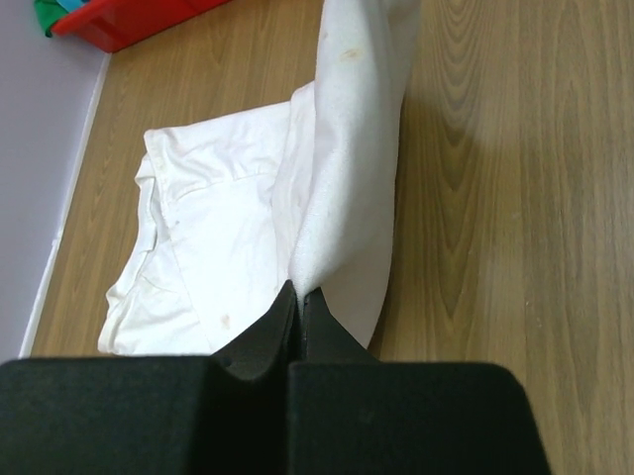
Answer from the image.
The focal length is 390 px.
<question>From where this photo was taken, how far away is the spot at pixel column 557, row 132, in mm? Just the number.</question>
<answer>255</answer>
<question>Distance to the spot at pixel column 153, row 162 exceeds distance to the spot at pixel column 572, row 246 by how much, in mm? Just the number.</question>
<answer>209</answer>
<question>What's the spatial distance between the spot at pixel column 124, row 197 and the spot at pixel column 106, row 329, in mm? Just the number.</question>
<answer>163</answer>
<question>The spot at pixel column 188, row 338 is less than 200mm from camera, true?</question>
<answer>No.</answer>
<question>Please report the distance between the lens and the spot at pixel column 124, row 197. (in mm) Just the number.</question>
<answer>477</answer>
